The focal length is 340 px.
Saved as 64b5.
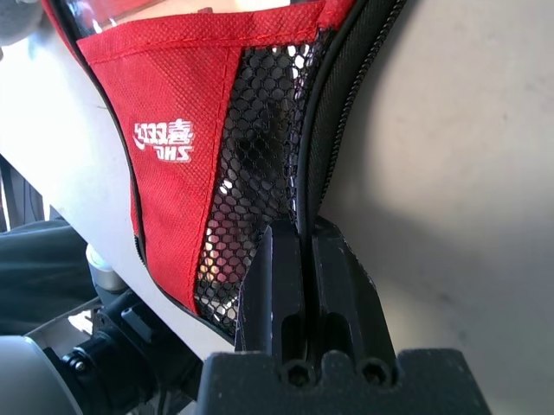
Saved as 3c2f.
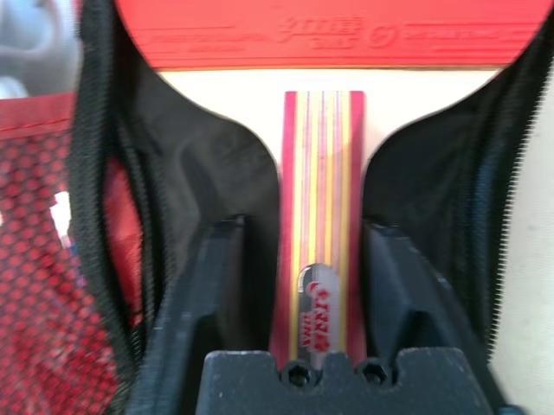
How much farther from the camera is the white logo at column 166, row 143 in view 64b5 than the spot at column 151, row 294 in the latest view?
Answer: 2.3cm
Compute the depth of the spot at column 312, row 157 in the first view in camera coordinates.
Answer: 10.5cm
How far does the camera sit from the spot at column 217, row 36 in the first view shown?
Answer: 11.6cm
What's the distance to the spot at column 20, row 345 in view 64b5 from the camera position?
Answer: 30.2cm
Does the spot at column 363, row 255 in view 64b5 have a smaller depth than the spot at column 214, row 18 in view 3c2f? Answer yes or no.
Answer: No
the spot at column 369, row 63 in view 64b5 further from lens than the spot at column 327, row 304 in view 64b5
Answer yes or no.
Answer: Yes
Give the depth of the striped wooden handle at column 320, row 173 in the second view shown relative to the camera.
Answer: 8.6cm
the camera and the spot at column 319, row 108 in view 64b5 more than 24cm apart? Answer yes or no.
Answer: No
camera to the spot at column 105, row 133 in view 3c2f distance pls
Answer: 11.6cm
